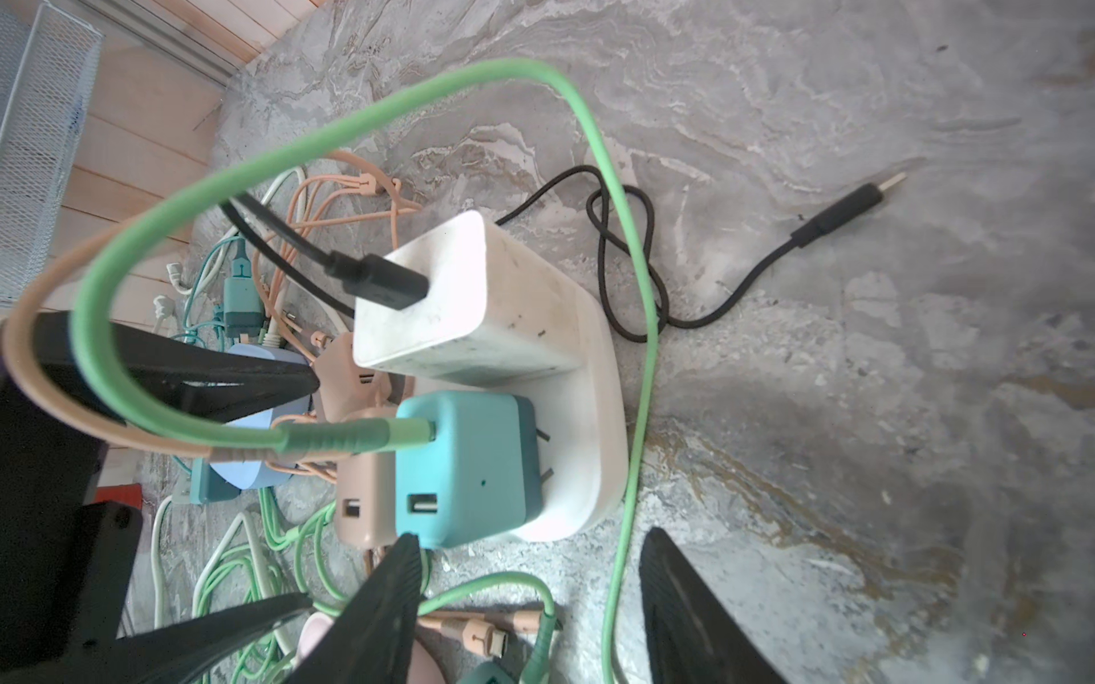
[request] If this photo were flipped upside down, would the teal plug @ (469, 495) appear below the white socket block @ (492, 326)?
[reply] no
[request] If someone viewed this photo upside down, would the white socket block @ (492, 326) look lower than the teal plug to them?
[reply] yes
